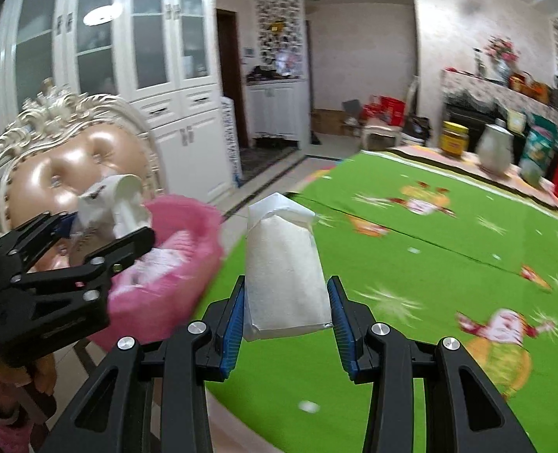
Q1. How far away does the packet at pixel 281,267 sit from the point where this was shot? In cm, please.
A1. Approximately 10.6 centimetres.

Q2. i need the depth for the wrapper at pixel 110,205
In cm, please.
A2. Approximately 12.0 centimetres.

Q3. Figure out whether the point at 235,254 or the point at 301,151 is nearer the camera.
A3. The point at 235,254.

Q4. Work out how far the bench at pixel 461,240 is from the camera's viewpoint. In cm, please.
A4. Approximately 29.0 centimetres.

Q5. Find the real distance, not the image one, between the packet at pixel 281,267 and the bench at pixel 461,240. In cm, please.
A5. Approximately 33.1 centimetres.

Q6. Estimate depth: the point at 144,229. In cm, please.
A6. Approximately 13.9 centimetres.

